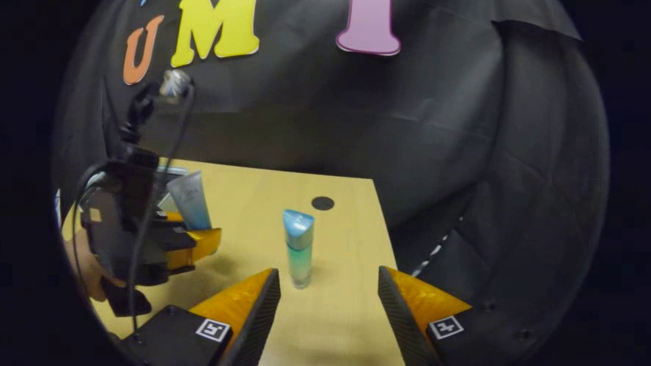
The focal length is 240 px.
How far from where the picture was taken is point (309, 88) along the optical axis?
609 millimetres

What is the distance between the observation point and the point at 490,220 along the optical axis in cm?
66.1

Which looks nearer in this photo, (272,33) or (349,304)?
(349,304)

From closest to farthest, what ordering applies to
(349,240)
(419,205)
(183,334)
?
(183,334) < (349,240) < (419,205)

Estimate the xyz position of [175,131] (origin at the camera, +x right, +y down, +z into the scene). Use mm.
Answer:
(-518, -203, 691)

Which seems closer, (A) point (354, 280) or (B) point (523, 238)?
(A) point (354, 280)

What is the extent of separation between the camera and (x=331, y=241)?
1.555 ft

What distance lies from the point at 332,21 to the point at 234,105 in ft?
1.29

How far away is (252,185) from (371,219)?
34.6cm

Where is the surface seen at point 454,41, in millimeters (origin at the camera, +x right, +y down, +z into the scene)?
(375, -470, 505)

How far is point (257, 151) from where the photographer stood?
0.72 meters

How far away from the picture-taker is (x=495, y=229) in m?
0.63

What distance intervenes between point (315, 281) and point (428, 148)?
551mm

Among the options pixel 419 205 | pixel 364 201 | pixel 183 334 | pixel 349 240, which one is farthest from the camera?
pixel 419 205

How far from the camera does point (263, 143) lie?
70.8 cm

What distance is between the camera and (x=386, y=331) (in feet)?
0.95

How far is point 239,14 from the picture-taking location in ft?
1.61

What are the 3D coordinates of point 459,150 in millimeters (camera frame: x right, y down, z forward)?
(432, -120, 682)

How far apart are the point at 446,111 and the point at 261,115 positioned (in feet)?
1.80

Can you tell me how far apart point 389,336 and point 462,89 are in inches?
28.49

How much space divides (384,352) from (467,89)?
0.76 meters

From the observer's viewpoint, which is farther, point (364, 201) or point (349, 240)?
point (364, 201)

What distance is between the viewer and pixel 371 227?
1.710 ft
